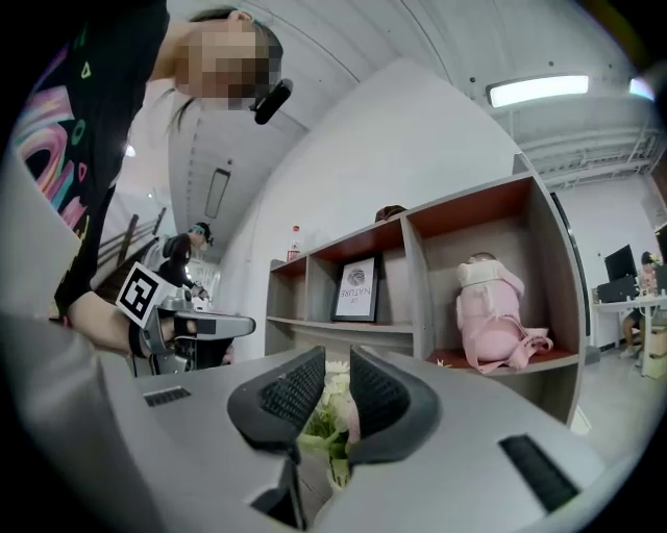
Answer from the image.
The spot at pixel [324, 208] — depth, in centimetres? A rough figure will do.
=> Roughly 71 cm from the viewpoint.
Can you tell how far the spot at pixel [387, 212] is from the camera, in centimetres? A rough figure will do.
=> I'd estimate 31 cm.
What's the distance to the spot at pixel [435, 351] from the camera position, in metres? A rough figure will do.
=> The camera is 0.28 m from the spot at pixel [435, 351].
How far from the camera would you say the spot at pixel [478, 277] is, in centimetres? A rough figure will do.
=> Somewhere near 19 cm.
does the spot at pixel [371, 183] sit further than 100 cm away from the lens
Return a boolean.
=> False
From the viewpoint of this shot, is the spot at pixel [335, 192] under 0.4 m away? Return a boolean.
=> False
